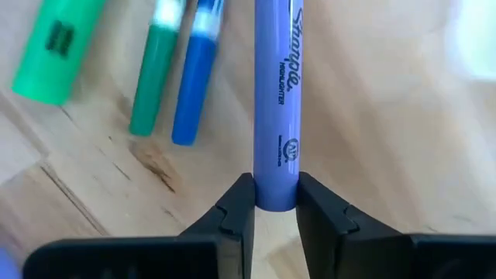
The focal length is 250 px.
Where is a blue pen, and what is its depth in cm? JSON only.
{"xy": [194, 77], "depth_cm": 10.5}
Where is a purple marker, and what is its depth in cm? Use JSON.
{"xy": [277, 93], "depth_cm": 9.1}
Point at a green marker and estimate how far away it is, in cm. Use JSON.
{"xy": [54, 49], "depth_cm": 9.5}
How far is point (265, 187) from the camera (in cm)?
9.6
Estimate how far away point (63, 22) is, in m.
0.09
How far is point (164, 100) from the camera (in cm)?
11.5
